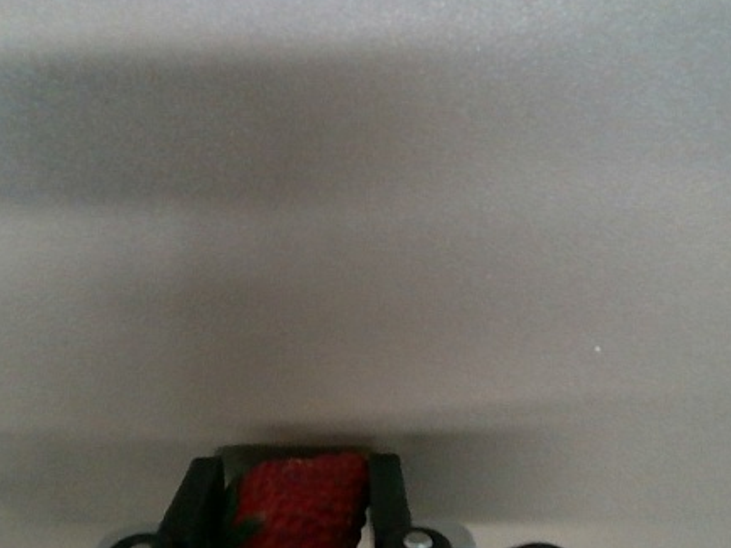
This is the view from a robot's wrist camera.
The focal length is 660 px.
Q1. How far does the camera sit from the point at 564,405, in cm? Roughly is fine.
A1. 16

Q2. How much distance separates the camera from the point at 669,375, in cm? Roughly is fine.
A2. 15

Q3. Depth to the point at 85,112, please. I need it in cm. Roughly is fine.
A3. 13

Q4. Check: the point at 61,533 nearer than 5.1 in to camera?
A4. No.

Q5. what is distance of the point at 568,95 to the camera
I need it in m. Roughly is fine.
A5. 0.13

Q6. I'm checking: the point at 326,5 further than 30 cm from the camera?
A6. No.

